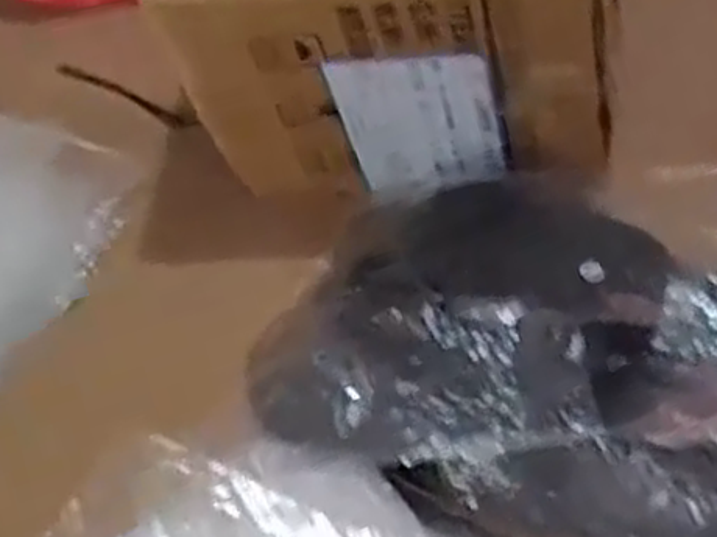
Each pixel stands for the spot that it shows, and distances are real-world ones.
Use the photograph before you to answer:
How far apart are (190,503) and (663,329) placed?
0.985 ft

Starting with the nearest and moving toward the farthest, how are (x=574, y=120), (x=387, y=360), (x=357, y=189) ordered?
1. (x=387, y=360)
2. (x=574, y=120)
3. (x=357, y=189)

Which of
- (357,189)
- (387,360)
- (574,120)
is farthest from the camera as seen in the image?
(357,189)

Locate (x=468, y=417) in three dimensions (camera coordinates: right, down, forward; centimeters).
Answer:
(5.8, 7.7, 57.9)

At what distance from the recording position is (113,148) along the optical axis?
0.90 m

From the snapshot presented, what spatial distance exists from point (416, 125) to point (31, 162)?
0.32 m

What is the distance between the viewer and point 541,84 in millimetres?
697

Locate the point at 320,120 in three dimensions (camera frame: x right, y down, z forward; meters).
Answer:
(-0.024, -0.102, 0.766)

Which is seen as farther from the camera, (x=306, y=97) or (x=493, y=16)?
(x=306, y=97)

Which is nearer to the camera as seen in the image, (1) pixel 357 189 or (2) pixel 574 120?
(2) pixel 574 120

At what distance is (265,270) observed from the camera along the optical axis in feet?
2.73

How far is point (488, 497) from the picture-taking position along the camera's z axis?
0.69 meters

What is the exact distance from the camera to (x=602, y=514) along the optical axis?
2.124 ft

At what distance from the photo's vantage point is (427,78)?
710 mm

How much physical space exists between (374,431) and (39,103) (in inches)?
16.32

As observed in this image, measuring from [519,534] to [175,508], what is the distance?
204mm

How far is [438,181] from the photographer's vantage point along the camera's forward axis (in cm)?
81.8

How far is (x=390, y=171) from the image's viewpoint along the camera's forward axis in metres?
0.81

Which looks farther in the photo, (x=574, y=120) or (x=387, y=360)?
(x=574, y=120)

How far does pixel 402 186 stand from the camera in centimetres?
82.4

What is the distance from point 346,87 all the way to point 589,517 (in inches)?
12.26

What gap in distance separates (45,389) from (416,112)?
300 millimetres

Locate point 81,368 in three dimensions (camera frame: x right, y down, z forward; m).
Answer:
(-0.177, 0.063, 0.787)
